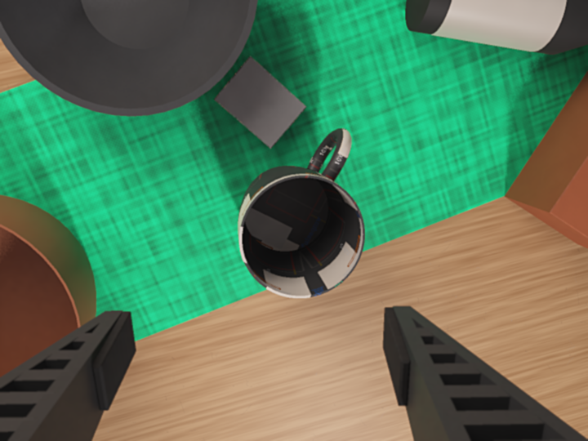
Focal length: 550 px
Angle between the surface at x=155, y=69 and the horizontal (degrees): 50 deg
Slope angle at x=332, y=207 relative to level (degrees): 83 deg
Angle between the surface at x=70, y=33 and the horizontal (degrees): 50 deg
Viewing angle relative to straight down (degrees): 15 deg
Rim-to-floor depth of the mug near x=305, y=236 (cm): 8.7 centimeters
